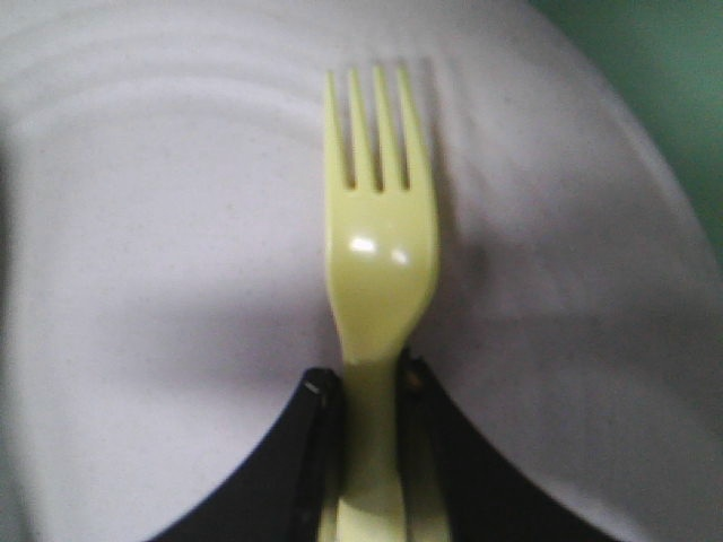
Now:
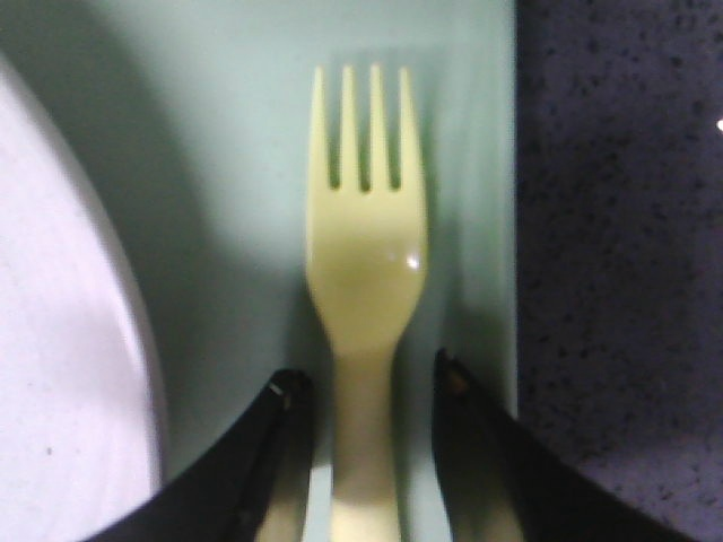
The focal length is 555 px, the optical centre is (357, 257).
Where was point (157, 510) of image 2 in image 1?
on the gripper
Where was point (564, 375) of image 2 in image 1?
out of view
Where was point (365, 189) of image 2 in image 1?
moved
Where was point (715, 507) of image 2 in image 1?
out of view
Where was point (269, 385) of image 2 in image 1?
on the gripper
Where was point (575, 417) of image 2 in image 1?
out of view
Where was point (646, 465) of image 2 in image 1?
out of view
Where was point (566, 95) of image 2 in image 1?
out of view
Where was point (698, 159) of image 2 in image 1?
out of view
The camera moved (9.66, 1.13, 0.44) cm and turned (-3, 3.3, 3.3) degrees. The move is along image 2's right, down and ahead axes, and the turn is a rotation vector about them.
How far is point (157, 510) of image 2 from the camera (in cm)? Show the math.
In image 1: it moves with the camera, so can't triangulate
Estimated depth ≈ 6.8 cm
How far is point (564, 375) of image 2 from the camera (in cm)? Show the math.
In image 1: out of view, so can't triangulate
Estimated depth ≈ 12.3 cm
